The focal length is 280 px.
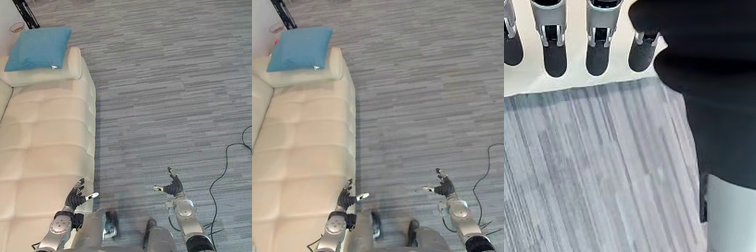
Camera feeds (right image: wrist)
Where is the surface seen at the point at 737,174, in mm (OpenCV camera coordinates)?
(31, 14, 86)

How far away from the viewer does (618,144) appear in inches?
35.55

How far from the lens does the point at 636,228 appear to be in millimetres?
895

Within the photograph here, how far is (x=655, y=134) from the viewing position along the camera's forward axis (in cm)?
102.4

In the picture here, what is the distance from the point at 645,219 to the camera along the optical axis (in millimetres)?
922

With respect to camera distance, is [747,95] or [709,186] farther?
[709,186]

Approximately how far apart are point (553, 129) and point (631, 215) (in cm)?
36.6

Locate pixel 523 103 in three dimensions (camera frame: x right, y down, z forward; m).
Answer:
(-0.283, -0.060, 0.714)

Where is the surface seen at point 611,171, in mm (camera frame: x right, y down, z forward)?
(-60, 141, 867)

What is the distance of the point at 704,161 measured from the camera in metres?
0.093

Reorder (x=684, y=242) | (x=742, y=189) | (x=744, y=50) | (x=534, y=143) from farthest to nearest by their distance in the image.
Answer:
(x=684, y=242) → (x=534, y=143) → (x=742, y=189) → (x=744, y=50)

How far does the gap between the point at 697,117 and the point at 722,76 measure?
0.019 m

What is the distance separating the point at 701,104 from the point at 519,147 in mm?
677

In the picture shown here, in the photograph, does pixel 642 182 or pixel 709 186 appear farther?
pixel 642 182

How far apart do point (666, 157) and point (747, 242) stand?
950 millimetres

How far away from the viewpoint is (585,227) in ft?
2.556

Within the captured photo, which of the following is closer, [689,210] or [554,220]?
[554,220]

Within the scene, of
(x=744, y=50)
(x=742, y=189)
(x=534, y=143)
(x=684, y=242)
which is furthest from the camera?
(x=684, y=242)

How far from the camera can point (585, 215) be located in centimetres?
78.5

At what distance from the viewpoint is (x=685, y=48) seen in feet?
0.233

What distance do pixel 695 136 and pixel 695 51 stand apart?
1.21 inches

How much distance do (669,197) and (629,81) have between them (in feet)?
1.413

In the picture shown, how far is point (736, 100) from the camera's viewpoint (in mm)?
69
